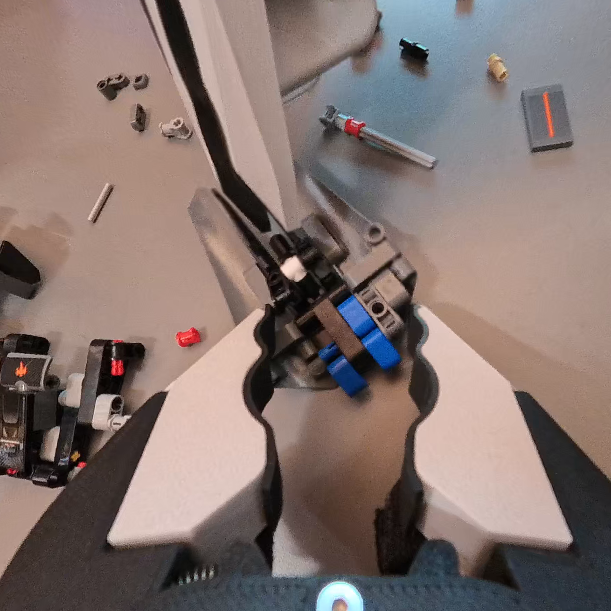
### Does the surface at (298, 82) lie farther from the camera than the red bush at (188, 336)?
No

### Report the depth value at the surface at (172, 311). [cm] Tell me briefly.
Maybe 18.9 centimeters.

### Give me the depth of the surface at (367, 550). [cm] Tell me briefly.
The camera is 12.4 centimeters from the surface at (367, 550).

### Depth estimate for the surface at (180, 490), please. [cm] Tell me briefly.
6.7 centimeters, roughly.

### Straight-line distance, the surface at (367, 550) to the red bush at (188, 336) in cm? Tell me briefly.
I'd say 11.5 centimeters.

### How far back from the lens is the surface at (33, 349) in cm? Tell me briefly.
19.6 centimeters or so.

